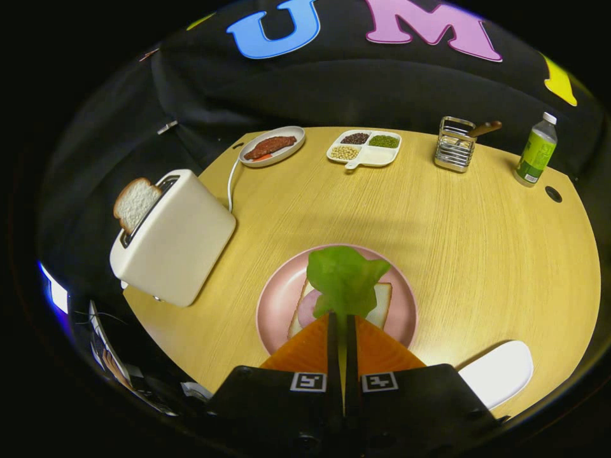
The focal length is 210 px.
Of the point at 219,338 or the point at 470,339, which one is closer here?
the point at 470,339

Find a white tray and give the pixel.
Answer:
(501,373)

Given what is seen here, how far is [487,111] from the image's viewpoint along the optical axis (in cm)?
30.8

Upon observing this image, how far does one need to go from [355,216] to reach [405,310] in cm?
18.7

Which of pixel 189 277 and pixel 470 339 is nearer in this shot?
pixel 470 339

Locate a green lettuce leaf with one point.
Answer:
[345,278]

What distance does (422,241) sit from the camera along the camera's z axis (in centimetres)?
26.7

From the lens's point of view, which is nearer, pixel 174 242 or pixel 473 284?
pixel 473 284

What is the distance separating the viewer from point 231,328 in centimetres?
27.3

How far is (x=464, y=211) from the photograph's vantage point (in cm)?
27.1

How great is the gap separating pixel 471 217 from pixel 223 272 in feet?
1.43

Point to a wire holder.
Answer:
[455, 145]

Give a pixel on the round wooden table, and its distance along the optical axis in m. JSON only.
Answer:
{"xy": [473, 254], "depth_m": 0.225}

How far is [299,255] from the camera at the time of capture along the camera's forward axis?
279 millimetres

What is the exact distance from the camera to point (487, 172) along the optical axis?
30.0 cm

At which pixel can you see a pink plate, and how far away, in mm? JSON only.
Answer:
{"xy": [275, 305], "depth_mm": 262}

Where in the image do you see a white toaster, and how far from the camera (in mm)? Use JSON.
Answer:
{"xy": [177, 238], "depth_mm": 284}

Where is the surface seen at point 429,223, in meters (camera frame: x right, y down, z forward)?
(0.189, -0.011, 0.280)

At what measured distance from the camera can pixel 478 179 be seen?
0.30 meters

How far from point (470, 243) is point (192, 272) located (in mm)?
449

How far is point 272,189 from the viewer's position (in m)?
0.44

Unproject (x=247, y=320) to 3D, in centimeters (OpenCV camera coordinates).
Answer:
(-9.1, 15.2, 27.3)

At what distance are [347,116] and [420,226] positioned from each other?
1.589ft
